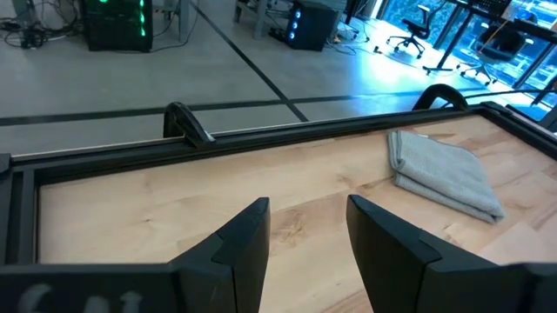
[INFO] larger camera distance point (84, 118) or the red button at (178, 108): Not visible.
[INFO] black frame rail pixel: (261, 135)
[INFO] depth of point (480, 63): 3.83 m.
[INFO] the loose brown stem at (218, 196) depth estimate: Loose brown stem not visible.
